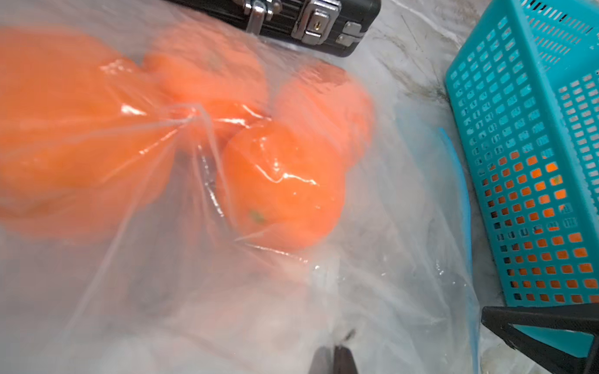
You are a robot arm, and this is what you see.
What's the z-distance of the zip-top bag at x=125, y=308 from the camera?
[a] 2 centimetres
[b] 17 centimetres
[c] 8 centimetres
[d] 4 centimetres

b

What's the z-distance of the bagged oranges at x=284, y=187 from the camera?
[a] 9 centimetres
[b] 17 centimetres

b

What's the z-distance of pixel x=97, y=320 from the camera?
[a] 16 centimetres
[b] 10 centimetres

a

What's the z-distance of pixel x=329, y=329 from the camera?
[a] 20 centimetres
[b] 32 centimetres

a

